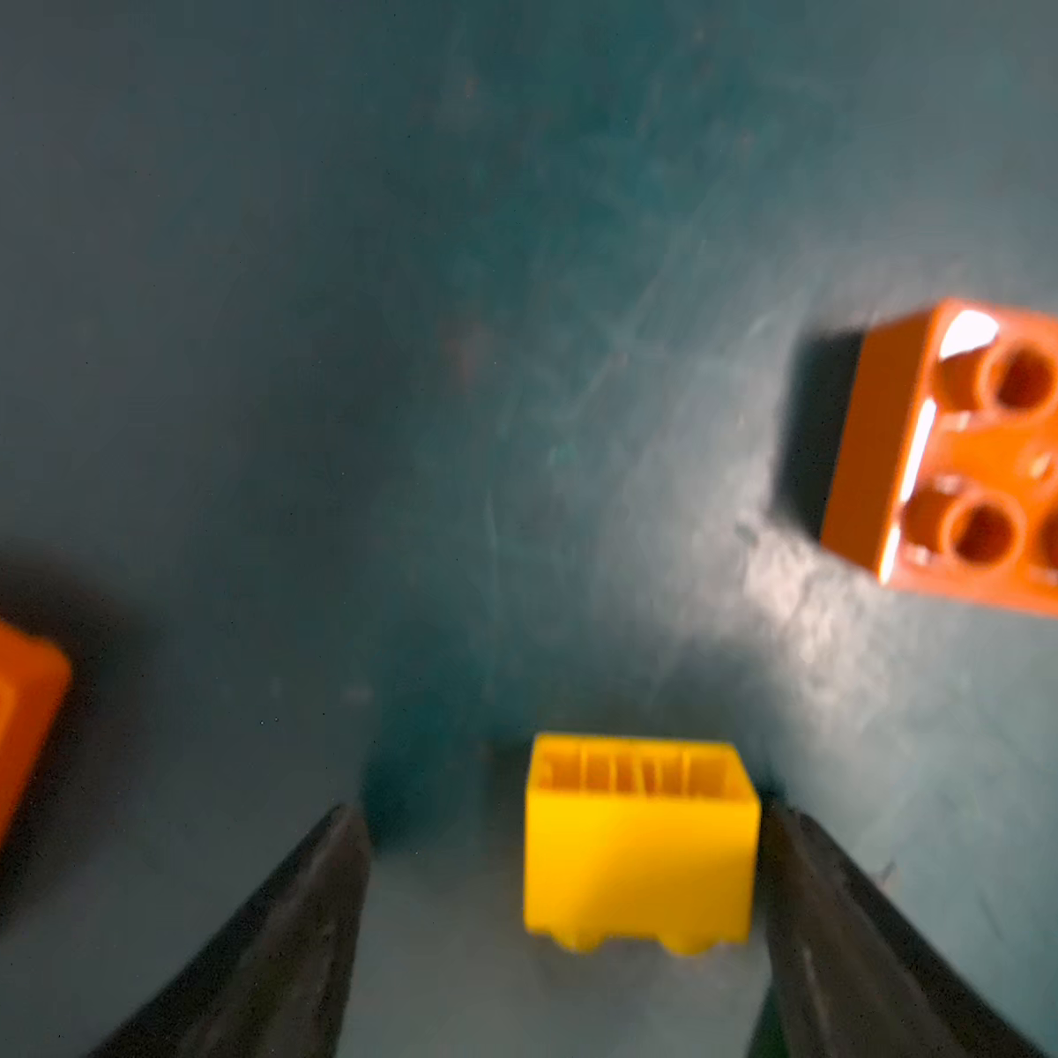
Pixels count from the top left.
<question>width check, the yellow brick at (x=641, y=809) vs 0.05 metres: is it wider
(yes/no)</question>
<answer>No.</answer>
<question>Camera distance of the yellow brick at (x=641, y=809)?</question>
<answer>Approx. 0.079 metres.</answer>
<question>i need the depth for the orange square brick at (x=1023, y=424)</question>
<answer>Approx. 0.066 metres.</answer>
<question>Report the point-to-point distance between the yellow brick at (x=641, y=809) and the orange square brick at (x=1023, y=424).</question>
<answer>Approx. 0.063 metres.</answer>
